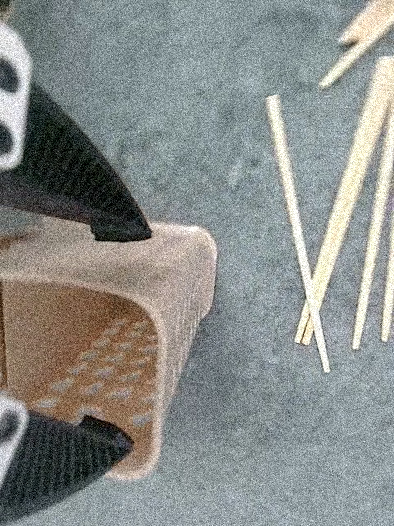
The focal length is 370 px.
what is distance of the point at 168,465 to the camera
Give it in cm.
31.4

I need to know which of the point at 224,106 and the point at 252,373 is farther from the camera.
point at 252,373

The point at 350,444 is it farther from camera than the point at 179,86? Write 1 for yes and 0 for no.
1

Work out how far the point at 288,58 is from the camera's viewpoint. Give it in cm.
23.5

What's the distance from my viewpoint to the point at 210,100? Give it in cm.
24.8

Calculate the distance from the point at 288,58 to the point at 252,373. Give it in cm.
22.1

